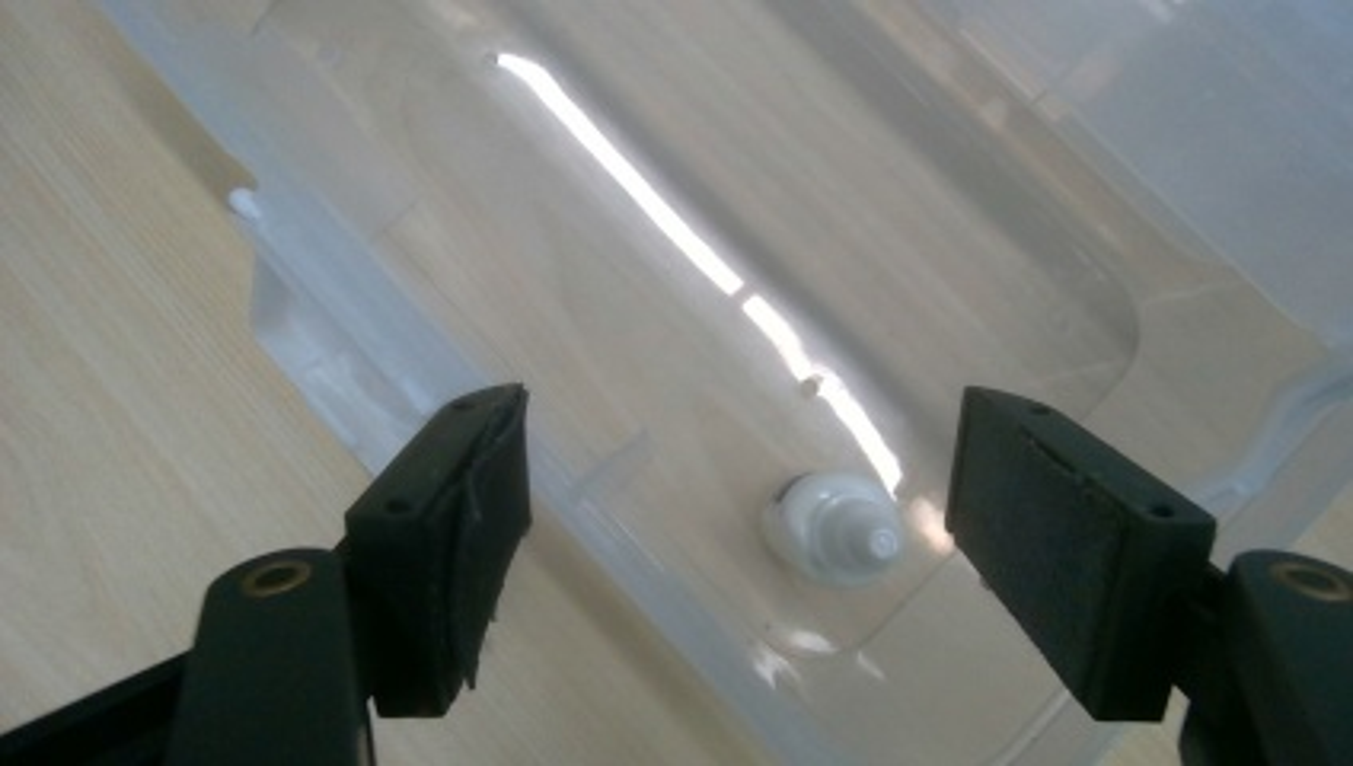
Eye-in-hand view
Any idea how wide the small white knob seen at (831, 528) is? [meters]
0.043m
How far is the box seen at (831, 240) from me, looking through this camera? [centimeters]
24.4cm
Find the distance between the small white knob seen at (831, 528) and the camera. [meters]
0.228m
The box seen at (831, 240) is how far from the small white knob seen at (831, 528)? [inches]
3.9in
